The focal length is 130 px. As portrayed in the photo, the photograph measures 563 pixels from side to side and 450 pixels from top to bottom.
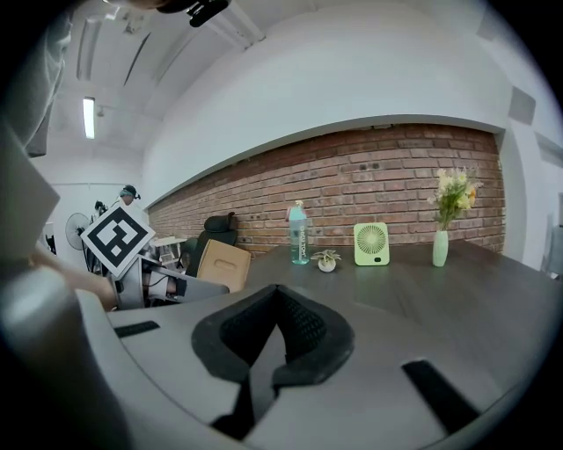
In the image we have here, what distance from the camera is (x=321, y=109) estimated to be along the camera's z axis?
1.890 feet

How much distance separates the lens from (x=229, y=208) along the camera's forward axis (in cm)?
111.3

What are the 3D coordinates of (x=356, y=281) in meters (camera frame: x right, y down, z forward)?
(0.232, 0.184, 0.356)

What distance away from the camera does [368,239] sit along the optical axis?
18.04 inches

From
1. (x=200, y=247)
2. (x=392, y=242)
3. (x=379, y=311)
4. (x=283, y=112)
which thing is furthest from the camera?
(x=200, y=247)

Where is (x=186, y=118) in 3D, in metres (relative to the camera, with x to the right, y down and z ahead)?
(-1.164, -1.282, 1.176)

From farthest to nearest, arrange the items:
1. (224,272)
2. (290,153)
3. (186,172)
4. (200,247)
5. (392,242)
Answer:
(186,172), (200,247), (290,153), (392,242), (224,272)

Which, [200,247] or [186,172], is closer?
[200,247]

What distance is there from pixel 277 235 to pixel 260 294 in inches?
32.64

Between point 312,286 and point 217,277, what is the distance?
294 mm

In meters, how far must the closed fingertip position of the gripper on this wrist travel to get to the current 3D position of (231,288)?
0.114

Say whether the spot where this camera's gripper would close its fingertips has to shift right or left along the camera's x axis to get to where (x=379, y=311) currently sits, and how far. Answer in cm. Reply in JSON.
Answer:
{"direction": "right", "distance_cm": 22.2}

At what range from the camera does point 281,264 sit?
57.3 centimetres

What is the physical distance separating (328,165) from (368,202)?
1.021 feet

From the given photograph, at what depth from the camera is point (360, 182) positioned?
66.0 cm

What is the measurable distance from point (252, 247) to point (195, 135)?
126.5cm

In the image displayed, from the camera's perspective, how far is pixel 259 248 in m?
1.002

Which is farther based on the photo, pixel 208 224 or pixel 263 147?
pixel 208 224

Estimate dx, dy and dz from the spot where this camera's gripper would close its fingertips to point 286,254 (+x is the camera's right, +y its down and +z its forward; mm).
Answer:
(34, 124, 599)

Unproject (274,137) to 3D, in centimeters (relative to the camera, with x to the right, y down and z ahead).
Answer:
(-4.3, -50.7, 71.7)

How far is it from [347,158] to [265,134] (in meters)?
0.517

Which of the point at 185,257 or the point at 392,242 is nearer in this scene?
the point at 392,242

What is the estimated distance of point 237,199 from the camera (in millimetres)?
1063

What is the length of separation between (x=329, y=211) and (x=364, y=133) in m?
0.515

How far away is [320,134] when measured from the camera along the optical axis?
673 millimetres

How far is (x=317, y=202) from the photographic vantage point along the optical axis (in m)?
0.780

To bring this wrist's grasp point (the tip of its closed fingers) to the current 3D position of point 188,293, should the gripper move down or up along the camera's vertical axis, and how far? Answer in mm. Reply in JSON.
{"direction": "down", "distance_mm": 34}
